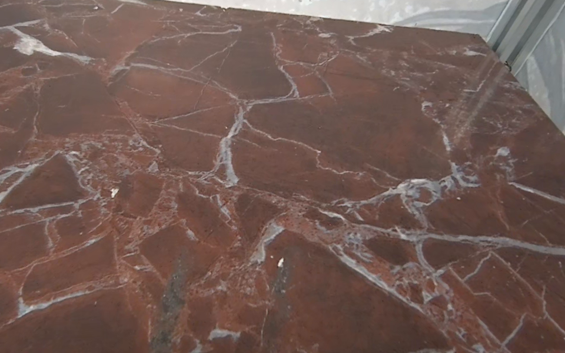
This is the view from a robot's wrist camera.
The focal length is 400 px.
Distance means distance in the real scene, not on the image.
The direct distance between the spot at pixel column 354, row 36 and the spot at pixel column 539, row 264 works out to 0.242 metres.
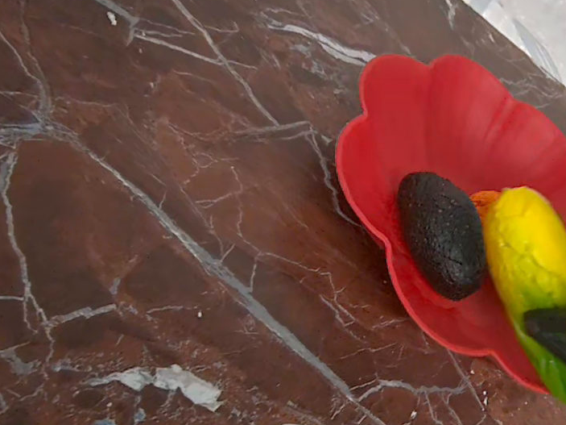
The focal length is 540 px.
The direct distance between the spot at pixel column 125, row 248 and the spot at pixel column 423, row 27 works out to 0.346 metres.
